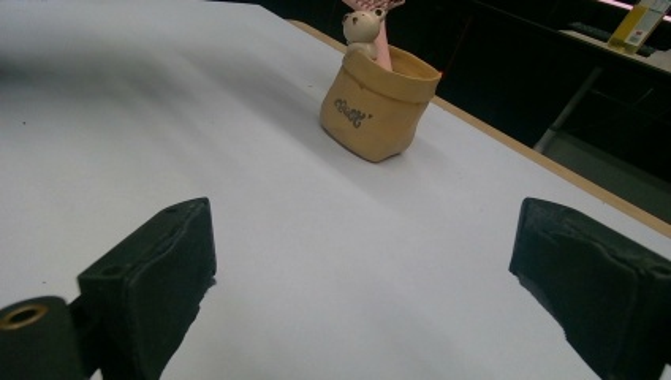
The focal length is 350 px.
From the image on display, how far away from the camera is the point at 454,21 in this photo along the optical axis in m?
1.77

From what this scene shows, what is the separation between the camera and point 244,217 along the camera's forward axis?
202 millimetres

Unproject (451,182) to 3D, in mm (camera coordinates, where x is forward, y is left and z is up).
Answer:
(300, -102, 6)

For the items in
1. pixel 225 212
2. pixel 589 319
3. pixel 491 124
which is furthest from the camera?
pixel 491 124

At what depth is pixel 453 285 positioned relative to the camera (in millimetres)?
204

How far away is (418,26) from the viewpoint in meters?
1.72

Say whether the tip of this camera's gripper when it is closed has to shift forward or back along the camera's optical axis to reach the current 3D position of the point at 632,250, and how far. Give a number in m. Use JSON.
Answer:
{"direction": "back", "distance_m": 0.048}

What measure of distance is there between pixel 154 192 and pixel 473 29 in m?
1.87

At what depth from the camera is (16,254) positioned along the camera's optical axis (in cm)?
15.0

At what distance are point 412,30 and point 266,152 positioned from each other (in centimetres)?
171.6

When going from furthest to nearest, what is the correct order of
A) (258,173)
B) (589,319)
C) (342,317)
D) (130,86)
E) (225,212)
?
1. (130,86)
2. (258,173)
3. (225,212)
4. (342,317)
5. (589,319)

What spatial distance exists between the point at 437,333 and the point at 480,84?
5.821 feet

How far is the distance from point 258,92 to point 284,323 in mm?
246

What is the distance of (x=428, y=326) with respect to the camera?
0.576ft

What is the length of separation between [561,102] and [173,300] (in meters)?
1.72

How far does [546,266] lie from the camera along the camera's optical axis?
8.1 cm

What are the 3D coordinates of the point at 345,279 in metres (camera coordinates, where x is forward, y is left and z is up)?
(0.186, -0.006, -0.048)

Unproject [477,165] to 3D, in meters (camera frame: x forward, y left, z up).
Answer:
(0.342, -0.142, 0.024)

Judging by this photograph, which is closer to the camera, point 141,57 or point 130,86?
point 130,86

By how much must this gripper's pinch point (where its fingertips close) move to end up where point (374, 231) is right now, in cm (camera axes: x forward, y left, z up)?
(11.1, -1.7, -2.1)

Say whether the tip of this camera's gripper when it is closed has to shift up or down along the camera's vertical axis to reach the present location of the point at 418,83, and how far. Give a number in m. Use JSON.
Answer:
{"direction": "up", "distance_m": 0.084}

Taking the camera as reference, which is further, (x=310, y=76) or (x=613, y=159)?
(x=613, y=159)

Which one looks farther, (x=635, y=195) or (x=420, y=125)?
(x=635, y=195)

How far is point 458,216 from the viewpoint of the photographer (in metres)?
0.26

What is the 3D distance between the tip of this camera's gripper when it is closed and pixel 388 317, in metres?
0.09

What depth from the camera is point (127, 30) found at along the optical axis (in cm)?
37.4

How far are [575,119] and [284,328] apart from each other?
5.572ft
